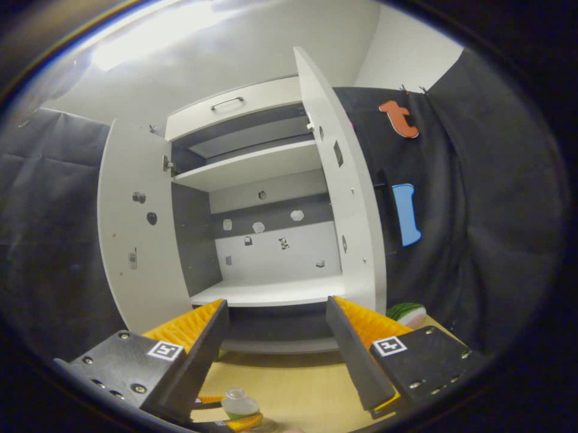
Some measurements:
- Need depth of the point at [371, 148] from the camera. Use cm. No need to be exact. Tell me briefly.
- Around 79 cm.
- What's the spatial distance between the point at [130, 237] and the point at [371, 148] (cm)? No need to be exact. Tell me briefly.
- About 97 cm, straight-line.
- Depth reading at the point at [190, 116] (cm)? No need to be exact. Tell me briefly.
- Roughly 53 cm from the viewpoint.
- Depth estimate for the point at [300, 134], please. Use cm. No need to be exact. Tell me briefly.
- Maybe 72 cm.
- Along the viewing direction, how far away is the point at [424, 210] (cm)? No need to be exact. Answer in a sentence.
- The depth is 75 cm.
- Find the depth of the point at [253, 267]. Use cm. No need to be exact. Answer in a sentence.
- I'd estimate 74 cm.
